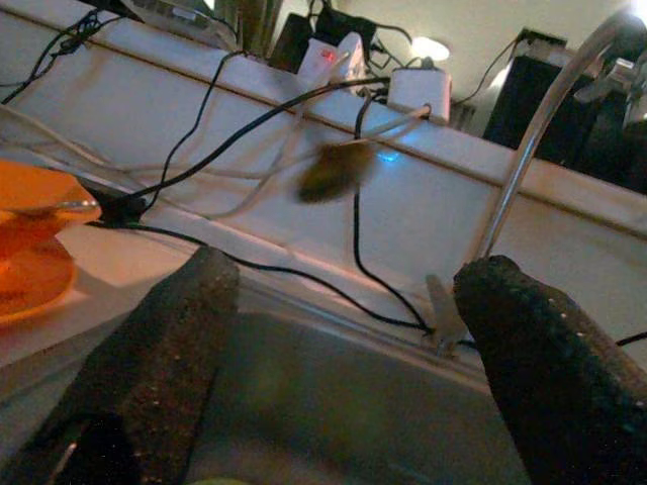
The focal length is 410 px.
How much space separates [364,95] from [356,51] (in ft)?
0.189

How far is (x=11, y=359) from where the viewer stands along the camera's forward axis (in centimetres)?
20.7

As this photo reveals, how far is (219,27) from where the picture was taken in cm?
44.8

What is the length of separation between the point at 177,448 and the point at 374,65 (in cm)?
57.3

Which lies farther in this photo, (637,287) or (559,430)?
(637,287)

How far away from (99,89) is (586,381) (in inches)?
23.20

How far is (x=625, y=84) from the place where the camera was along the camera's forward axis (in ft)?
0.799

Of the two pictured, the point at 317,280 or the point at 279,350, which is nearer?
the point at 279,350

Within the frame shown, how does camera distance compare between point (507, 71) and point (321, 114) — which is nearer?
point (321, 114)

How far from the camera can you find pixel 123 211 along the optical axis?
0.485 m

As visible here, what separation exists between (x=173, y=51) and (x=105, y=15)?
9.6 cm

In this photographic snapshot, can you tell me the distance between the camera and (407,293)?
48.4 centimetres

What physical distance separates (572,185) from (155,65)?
50.4cm

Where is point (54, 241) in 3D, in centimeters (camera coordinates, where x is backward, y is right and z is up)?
(-31.5, -21.3, -0.4)

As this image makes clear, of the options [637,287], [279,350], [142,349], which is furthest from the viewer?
[637,287]

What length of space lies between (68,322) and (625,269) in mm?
549

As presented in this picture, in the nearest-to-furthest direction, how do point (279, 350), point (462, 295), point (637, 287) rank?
point (462, 295)
point (279, 350)
point (637, 287)

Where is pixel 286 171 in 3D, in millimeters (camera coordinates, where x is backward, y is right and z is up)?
(-484, -45, 79)

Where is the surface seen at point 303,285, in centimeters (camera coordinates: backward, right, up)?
(-49.2, -2.5, -5.9)

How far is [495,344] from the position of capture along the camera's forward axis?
8.6 centimetres

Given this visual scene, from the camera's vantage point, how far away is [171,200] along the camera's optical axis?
507 mm

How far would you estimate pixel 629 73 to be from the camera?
0.241 metres

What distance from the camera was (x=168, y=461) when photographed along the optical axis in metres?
0.061
